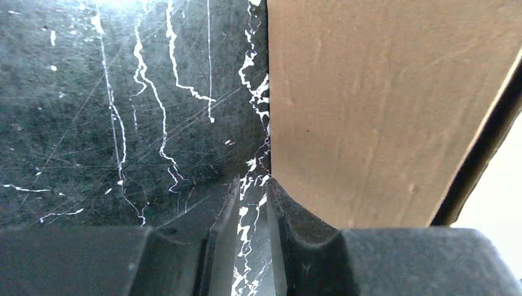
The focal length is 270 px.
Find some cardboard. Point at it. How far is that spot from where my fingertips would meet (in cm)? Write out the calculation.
Where the fingertips would meet: at (251, 182), depth ≈ 14.9 cm
Cardboard: at (392, 69), depth ≈ 9.3 cm
Ahead = object depth - fingertip depth = 9.3 - 14.9 = -5.6 cm
Right of the fingertips ≈ 5.0 cm
Down from the fingertips ≈ -4.6 cm
Total distance = √(ahead² + right² + down²) = √((-5.6)² + 5.0² + (-4.6)²) = 8.8 cm
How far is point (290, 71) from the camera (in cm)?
12.8
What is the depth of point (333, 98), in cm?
11.7
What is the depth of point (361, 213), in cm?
13.4
